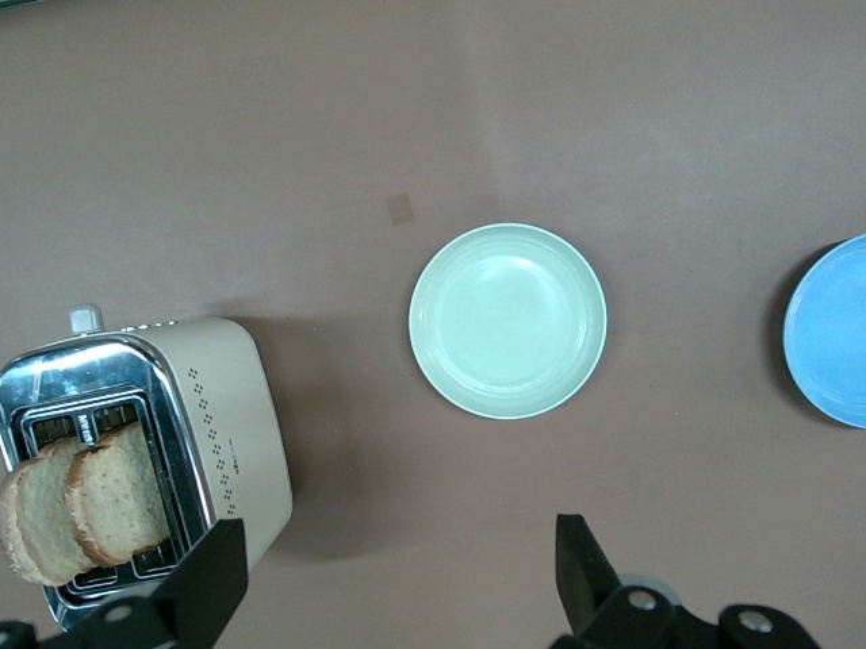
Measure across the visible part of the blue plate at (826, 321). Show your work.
Actual size ≈ 15.5 cm
Edges: (824, 256), (824, 411)
Apparent size = 411 − 256 = 155 px
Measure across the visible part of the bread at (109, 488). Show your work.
Actual size ≈ 9.2 cm
Edges: (97, 443), (129, 559)
Apparent size = √((129 − 97)² + (559 − 443)²) = 120 px
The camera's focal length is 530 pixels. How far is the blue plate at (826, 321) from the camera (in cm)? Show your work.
Depth = focal length × actual size / apparent size = 530 × 15.5 / 155 = 53.0 cm
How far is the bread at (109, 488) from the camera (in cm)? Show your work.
Depth = focal length × actual size / apparent size = 530 × 9.2 / 120 = 40.6 cm
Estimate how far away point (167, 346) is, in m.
0.418
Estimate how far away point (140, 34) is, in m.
0.545
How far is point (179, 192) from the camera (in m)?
0.560
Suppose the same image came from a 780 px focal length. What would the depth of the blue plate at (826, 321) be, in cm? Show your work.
Depth = focal length × actual size / apparent size = 780 × 15.5 / 155 = 78.0 cm
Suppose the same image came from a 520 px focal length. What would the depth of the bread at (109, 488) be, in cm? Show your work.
Depth = focal length × actual size / apparent size = 520 × 9.2 / 120 = 39.9 cm
